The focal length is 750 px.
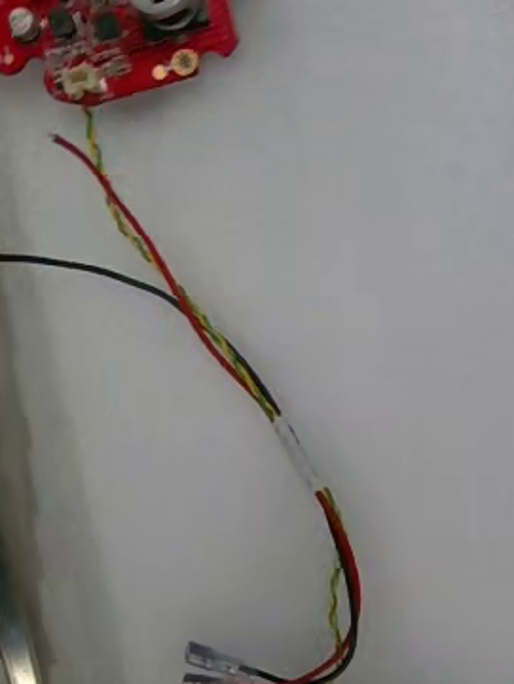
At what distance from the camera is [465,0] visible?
0.188 metres

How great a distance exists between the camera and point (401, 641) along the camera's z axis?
21.5 centimetres

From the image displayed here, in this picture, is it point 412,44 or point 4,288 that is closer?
point 412,44

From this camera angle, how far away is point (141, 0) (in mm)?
183

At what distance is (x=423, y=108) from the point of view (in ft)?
0.637

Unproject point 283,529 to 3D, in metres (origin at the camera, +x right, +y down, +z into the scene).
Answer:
(0.008, 0.056, 0.218)

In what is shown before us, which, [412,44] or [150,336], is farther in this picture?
[150,336]

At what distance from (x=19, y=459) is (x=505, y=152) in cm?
16.5

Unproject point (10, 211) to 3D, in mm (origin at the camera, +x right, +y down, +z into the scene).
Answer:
(-71, -37, 224)

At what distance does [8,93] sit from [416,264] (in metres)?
0.122

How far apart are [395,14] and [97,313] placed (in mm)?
113

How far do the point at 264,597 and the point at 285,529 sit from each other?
0.024m

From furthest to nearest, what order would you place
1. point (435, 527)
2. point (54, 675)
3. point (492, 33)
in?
point (54, 675) → point (435, 527) → point (492, 33)

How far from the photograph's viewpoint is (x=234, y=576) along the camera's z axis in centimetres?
22.4

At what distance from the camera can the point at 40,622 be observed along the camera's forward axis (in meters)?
0.234

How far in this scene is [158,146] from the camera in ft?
0.693

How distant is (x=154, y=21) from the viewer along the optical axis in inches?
7.74

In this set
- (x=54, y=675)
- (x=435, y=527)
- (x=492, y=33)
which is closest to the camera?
(x=492, y=33)

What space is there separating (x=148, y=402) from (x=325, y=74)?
103mm

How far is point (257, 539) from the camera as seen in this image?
220 millimetres

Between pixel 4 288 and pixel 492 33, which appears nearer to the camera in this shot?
pixel 492 33

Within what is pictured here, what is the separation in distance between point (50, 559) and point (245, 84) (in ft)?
0.506

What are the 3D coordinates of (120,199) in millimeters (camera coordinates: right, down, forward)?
(-38, -39, 216)
